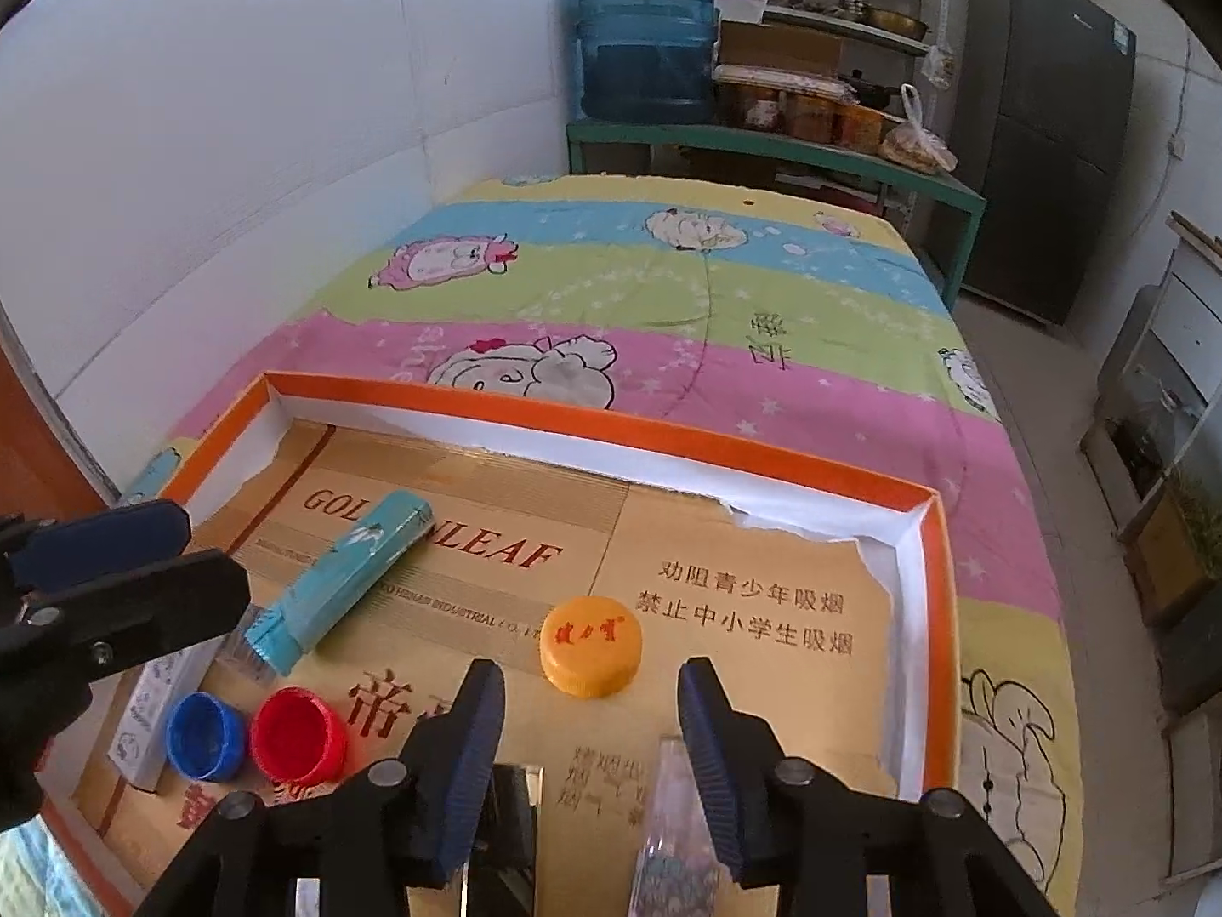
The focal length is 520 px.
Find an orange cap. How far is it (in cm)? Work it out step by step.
Location: (593, 635)
Endpoints: (540, 647), (641, 647)
Apparent size = 641 - 540 = 101 px
Physical size ≈ 2.8 cm
Depth = focal length × physical size / apparent size = 520 × 2.8 / 101 = 14.4 cm
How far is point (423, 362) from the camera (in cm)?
25.9
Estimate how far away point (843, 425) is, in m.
0.221
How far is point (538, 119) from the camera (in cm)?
64.0
